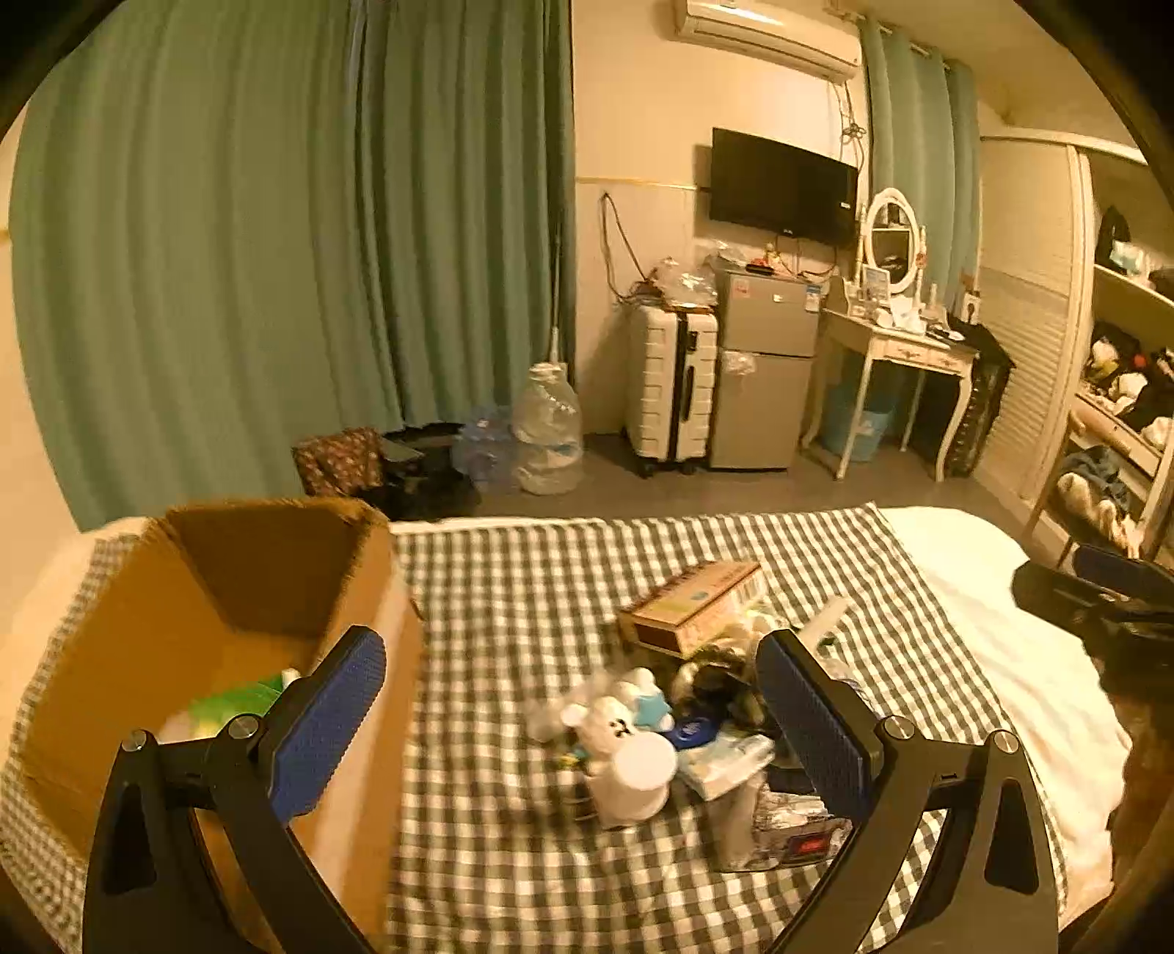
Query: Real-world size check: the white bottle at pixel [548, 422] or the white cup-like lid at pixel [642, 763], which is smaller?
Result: the white cup-like lid
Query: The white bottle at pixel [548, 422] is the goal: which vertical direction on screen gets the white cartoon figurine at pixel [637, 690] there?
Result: up
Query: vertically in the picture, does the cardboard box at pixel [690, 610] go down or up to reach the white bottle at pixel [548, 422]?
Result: up
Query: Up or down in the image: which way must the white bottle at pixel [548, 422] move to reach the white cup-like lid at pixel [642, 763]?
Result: down
